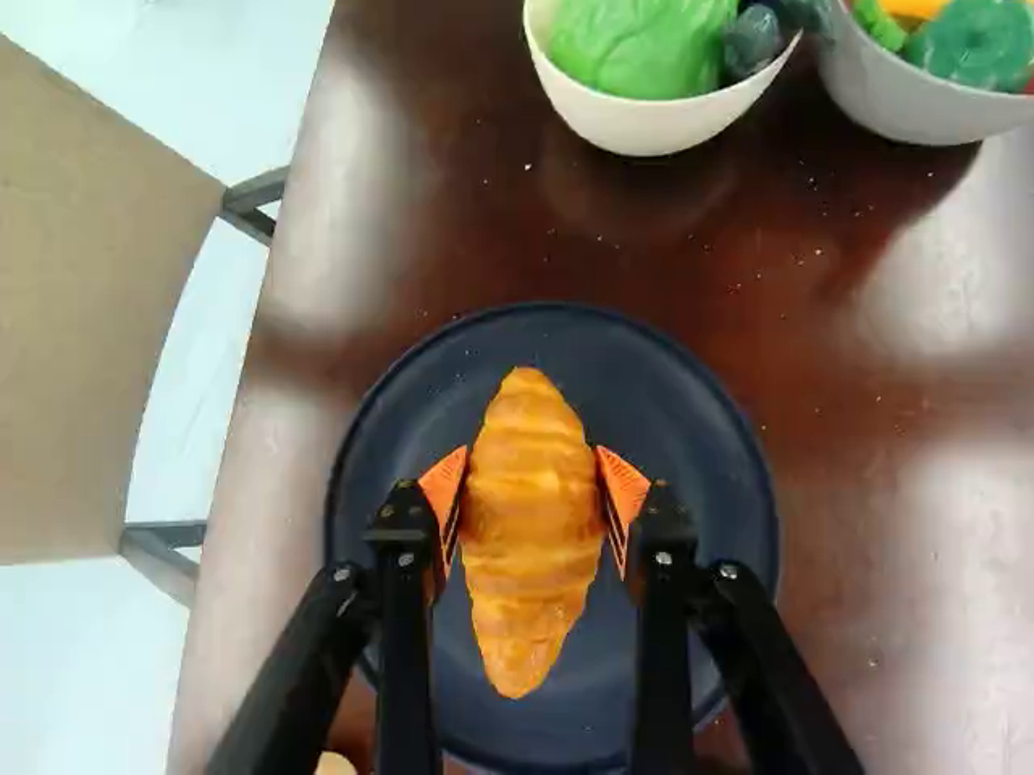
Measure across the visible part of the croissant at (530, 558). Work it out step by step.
Physical span: about 14.3 cm
Edge pixels: (530, 368), (530, 690)
Apparent span = 690 - 368 = 322 px
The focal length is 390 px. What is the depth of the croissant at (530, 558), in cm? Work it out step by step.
Depth = focal length * physical span / apparent span = 390 * 14.3 / 322 = 17.3 cm
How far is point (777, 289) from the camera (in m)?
0.243
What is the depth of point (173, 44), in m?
1.463
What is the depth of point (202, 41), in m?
1.439
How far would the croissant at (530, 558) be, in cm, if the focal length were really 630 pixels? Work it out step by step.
Depth = focal length * physical span / apparent span = 630 * 14.3 / 322 = 28.0 cm
